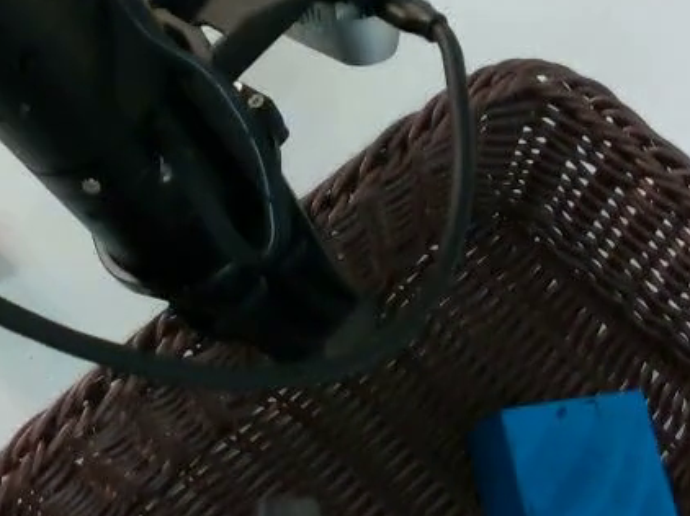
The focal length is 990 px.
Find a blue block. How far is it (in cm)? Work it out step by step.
Position in the image: (573, 479)
Opposite edges: (480, 490), (661, 463)
Span in the image = sqrt((661 - 480)^2 + (490 - 463)^2) = 183 px
Physical span: about 6.5 cm
Distance = focal length * physical span / span in the image = 990 * 6.5 / 183 = 35.2 cm
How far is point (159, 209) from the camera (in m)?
0.27
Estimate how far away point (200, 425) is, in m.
0.38
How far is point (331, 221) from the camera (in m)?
0.36
